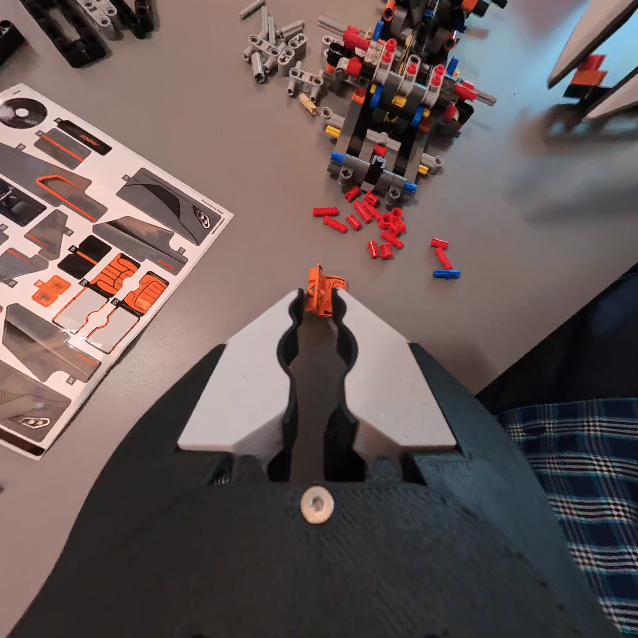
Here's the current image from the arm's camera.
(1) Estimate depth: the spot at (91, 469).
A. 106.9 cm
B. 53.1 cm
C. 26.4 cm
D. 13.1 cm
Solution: D.
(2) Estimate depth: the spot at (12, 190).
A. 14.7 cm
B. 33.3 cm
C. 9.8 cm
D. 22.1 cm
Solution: A.
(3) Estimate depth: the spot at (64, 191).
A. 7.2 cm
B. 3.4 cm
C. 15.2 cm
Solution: C.
